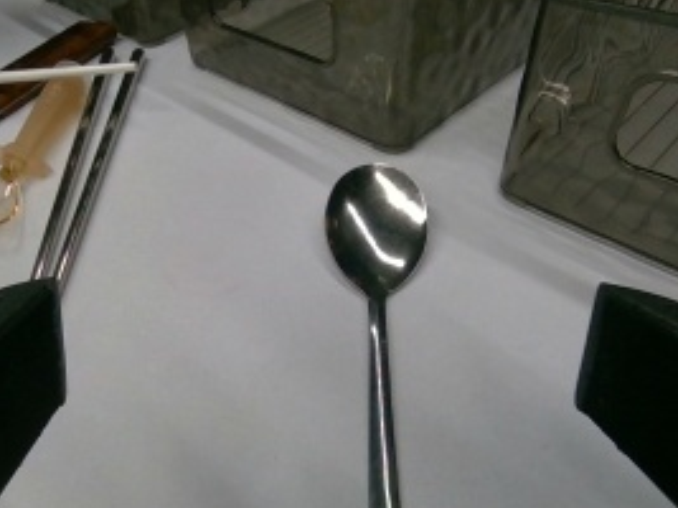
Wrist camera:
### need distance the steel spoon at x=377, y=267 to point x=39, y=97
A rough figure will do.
20 centimetres.

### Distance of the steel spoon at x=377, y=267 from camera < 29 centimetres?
Yes.

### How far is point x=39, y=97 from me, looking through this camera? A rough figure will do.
26 centimetres.

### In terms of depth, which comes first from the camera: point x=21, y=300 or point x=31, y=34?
Point x=21, y=300.

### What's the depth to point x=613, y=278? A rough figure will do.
19 centimetres.

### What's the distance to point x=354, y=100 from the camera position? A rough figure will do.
24 centimetres.

